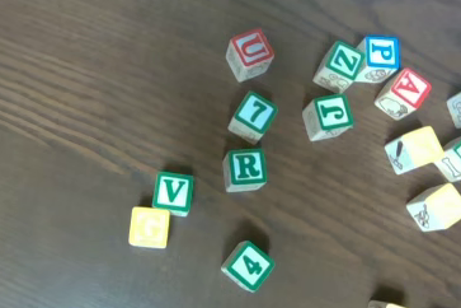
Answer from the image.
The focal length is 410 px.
- which direction does the yellow-faced cube @ [150, 219] have to move sideways to be centered in the pic?
- Right.
- Do you think the yellow-faced cube @ [150, 219] is narrow enough for the gripper fingers if they open to 6 cm? Yes or no?
- Yes.
- Is the green-framed cube @ [173, 185] too wide to fit between the fingers when they open to 2 cm? Yes or no?
- Yes.
- What 3D move in camera directions (left/right, up/down, forward/back) takes the yellow-faced cube @ [150, 219] to the position of the green-framed cube @ [173, 185]?
- 1.8 cm to the right / 2.8 cm up / 0.6 cm forward.
